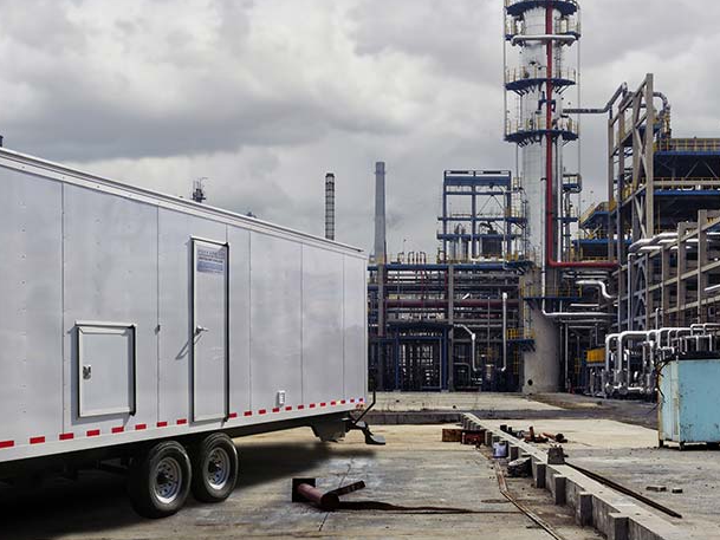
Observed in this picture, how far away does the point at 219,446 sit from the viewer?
12.0 metres

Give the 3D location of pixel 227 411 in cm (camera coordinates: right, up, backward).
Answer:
(-172, -185, -1213)

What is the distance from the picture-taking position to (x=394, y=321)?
201 ft

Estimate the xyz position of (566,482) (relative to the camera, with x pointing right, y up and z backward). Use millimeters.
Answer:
(2633, -2714, -12115)

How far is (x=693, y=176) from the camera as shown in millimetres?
60258

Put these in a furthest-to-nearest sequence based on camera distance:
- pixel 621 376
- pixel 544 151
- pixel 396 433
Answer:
1. pixel 544 151
2. pixel 621 376
3. pixel 396 433

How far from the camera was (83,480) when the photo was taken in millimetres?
14139

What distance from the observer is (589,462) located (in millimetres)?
15553

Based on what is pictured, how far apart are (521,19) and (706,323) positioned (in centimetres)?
2568

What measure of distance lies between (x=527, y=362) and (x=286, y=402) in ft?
152

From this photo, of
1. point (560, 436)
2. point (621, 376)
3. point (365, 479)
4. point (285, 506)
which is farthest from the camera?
point (621, 376)

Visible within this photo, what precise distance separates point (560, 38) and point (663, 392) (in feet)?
142

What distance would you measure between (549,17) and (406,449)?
44.7 metres

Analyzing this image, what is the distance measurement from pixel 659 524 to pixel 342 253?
8383 millimetres

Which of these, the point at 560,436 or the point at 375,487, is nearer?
the point at 375,487

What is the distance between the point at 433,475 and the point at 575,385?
161 ft

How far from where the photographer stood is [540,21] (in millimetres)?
58781

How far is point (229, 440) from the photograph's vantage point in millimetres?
12233

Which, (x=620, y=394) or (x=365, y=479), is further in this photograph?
(x=620, y=394)

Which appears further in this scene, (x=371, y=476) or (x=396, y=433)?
(x=396, y=433)

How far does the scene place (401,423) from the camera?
27294mm

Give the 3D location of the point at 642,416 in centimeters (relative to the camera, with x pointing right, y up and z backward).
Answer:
(925, -481, -3125)

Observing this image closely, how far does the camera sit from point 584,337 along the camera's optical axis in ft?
216
